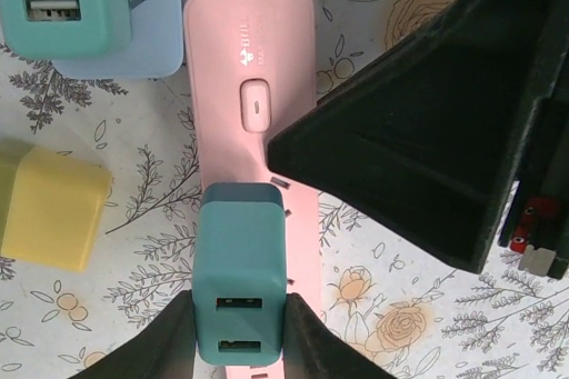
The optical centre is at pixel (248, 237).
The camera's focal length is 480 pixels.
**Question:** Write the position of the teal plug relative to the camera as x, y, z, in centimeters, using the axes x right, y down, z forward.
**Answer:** (-0.2, 0.6, 13.0)

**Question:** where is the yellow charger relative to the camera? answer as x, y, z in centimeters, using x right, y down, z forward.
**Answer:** (-7.6, -1.2, 17.5)

